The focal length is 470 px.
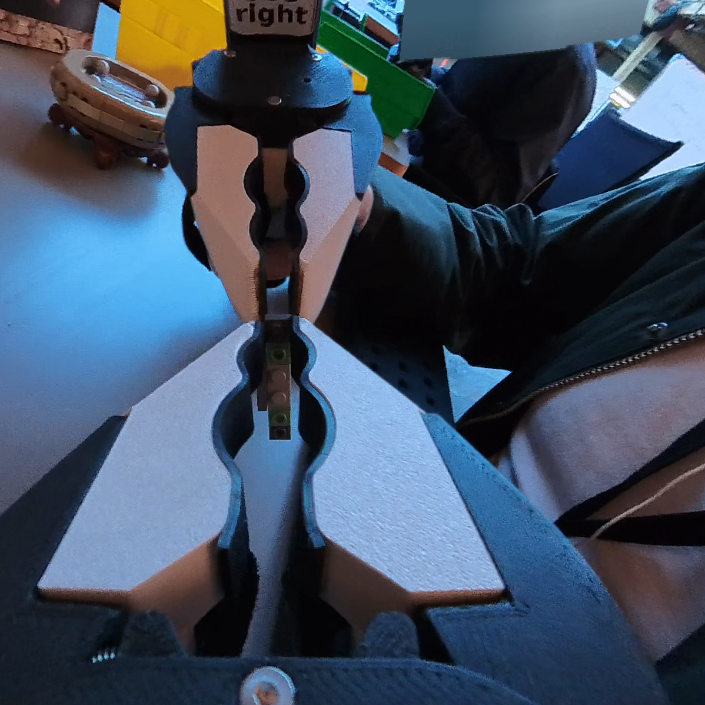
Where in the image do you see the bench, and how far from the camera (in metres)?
(34, 279), 0.233 metres

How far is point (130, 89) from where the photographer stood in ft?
1.20

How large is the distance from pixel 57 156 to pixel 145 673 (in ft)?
1.27

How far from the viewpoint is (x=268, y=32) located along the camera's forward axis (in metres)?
0.22

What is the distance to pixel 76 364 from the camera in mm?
213

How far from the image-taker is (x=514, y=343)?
16.52 inches

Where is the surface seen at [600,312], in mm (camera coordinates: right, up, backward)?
(165, 27, -362)

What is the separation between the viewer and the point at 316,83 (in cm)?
21.7

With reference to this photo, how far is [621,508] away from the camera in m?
0.27

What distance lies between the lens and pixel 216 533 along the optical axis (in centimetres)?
6.8

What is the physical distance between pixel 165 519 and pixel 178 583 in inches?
0.41

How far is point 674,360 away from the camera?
0.30 meters

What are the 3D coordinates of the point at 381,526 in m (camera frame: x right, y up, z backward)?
(0.003, -0.027, -0.074)
